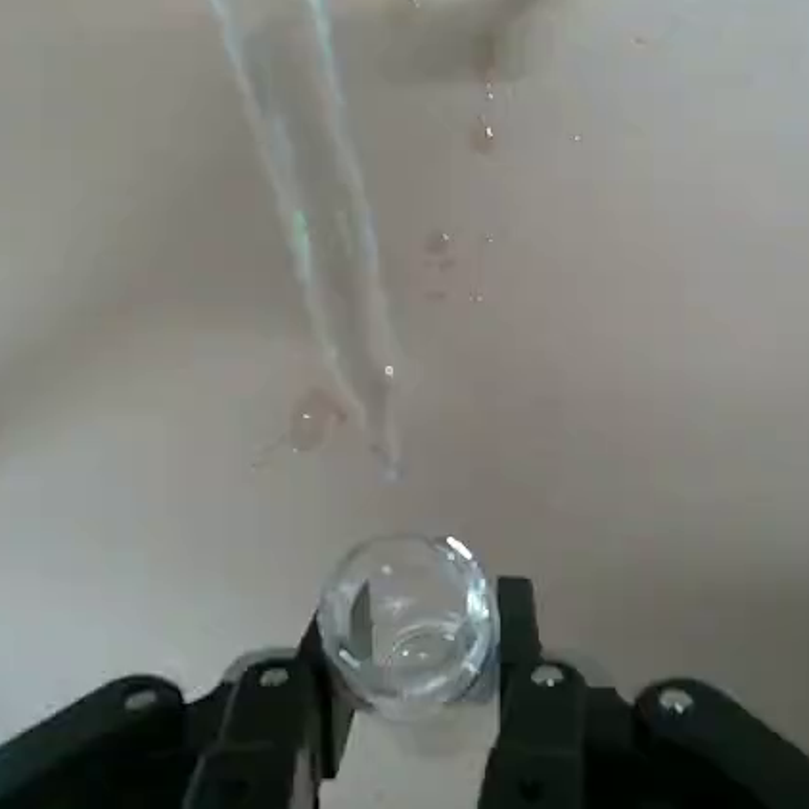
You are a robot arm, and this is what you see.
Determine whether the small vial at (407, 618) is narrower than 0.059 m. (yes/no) yes
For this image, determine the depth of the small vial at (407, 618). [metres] about 0.133 m
